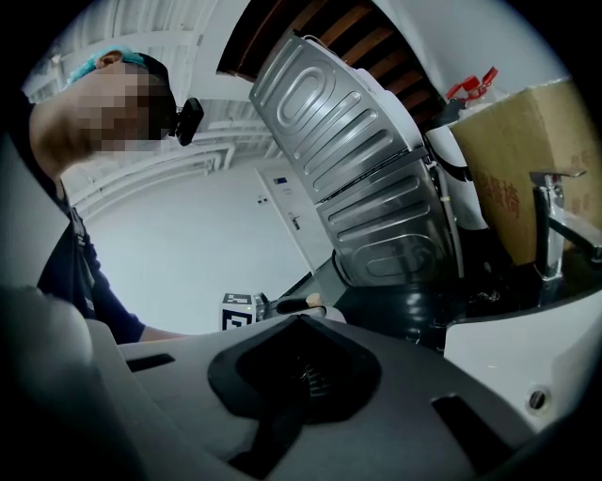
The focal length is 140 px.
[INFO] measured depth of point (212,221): 1.67 m
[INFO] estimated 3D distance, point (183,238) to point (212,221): 0.42 m
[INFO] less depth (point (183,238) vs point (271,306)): point (271,306)
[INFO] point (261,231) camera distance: 2.05 m
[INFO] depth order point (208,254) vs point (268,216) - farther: point (268,216)
